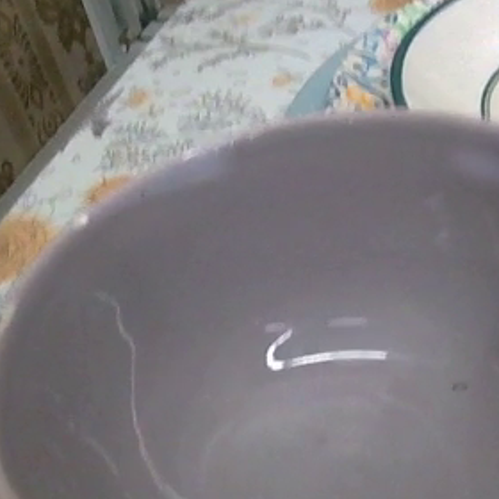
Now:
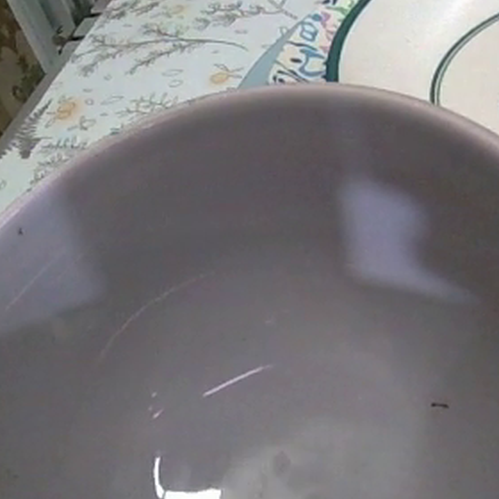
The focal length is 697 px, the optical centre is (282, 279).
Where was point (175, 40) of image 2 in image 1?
[240, 45]
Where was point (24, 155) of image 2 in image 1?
[96, 135]
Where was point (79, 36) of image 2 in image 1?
[146, 37]
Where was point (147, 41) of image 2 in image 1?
[213, 45]
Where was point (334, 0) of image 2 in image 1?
[394, 19]
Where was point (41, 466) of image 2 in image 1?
[152, 353]
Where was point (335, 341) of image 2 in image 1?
[406, 275]
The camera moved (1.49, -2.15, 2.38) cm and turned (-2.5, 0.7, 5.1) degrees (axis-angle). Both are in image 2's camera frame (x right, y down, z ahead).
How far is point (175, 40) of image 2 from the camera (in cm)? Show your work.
In image 1: (240, 45)
Lens distortion: small
Without the rotation = (240, 45) rotated by (2.5, -0.7, -5.1) degrees = (208, 16)
Shift in x = 208 - 175 = 33 px
Pixels from centre = 208 - 282 = -74 px
Depth = (focal length * move right - pixels from centre * move ahead) / shift = (697 * 1.49 - (-74) * 2.38) / 33 = (1038.53 - (-176.12)) / 33 = 1214.65 / 33 = 36.8 cm
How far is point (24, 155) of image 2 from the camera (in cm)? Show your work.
In image 1: (96, 135)
Lens distortion: small
Without the rotation = (96, 135) rotated by (2.5, -0.7, -5.1) degrees = (71, 120)
Shift in x = 71 - 24 = 47 px
Pixels from centre = 71 - 282 = -211 px
Depth = (focal length * move right - pixels from centre * move ahead) / shift = (697 * 1.49 - (-211) * 2.38) / 47 = (1038.53 - (-502.18)) / 47 = 1540.71 / 47 = 32.8 cm
